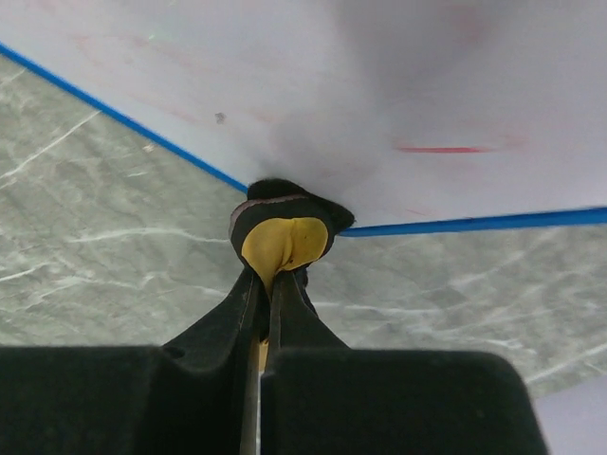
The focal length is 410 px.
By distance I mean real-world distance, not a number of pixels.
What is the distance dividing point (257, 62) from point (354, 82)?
0.035 metres

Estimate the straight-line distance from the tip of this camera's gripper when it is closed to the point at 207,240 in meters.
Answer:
0.041

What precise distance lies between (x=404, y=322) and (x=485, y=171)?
9.5cm

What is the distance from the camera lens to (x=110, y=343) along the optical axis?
20.2 centimetres

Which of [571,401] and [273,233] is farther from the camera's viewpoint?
[571,401]

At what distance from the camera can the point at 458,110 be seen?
0.517 feet

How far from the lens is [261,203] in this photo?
132 mm

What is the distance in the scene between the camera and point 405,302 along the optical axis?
0.218m

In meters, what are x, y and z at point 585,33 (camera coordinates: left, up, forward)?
(-0.098, 0.067, 0.145)

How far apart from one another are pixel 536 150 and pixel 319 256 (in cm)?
10.7

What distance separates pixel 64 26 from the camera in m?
0.120

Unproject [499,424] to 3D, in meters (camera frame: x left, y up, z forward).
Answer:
(-0.014, -0.014, 0.030)

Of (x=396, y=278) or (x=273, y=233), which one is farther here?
(x=396, y=278)

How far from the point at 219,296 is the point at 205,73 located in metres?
0.103

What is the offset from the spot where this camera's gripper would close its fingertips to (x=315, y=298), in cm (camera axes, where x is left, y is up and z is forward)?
(-1.8, -1.7, 5.7)

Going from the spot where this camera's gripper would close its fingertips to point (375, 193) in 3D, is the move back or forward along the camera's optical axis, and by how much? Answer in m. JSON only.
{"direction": "forward", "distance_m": 0.026}

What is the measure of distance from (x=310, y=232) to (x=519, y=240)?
0.128 metres

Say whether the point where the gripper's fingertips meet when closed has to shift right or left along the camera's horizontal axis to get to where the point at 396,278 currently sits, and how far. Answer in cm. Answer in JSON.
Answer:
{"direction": "right", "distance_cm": 5.8}

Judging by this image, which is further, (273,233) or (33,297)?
(33,297)

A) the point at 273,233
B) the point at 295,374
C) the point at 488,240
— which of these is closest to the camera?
the point at 295,374

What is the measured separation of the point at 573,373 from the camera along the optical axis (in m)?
0.288

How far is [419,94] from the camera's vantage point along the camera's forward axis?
15.2 centimetres

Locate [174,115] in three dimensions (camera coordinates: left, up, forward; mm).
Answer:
(45, 39, 141)

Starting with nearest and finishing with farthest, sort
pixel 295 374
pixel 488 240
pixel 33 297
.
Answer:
1. pixel 295 374
2. pixel 33 297
3. pixel 488 240

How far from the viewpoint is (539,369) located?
279 millimetres

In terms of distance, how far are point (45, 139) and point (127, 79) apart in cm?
3.8

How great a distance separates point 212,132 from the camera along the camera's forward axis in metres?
0.147
